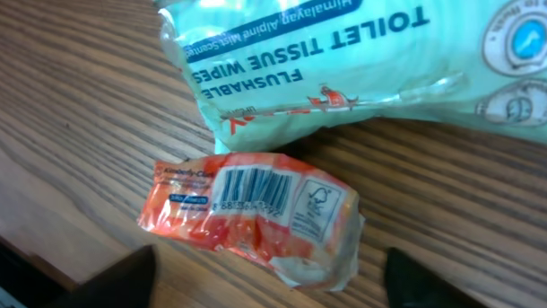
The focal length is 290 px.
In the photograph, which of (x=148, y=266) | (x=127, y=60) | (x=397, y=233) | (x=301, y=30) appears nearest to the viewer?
(x=301, y=30)

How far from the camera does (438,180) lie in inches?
4.14

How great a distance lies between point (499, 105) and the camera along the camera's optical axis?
0.06 metres

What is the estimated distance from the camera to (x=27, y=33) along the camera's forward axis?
17.5 centimetres

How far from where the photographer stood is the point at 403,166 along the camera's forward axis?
0.356ft

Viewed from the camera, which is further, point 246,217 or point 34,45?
point 34,45

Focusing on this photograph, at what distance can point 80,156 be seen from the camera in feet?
0.62

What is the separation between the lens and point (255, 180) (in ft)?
0.29

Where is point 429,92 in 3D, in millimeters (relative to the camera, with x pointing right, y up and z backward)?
(34, 14, -64)

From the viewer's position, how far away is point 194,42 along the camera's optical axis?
0.08 meters

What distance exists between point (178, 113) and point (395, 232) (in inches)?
4.43

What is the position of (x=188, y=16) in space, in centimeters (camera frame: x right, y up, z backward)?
(-2.2, 3.5, -7.4)

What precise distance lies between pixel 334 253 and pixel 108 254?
196mm

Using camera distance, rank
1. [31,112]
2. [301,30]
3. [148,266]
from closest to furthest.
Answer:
[301,30]
[148,266]
[31,112]

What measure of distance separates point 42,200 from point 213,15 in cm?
24.1

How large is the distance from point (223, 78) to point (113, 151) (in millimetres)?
126

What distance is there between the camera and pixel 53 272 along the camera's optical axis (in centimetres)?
25.8

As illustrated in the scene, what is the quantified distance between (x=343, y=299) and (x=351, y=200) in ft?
0.26

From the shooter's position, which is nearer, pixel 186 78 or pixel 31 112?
pixel 186 78

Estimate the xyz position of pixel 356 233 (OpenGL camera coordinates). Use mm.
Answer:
(25, -24, -88)

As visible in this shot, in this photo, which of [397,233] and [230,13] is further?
[397,233]

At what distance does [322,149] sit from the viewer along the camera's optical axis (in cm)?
11.9

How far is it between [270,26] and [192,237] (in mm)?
66
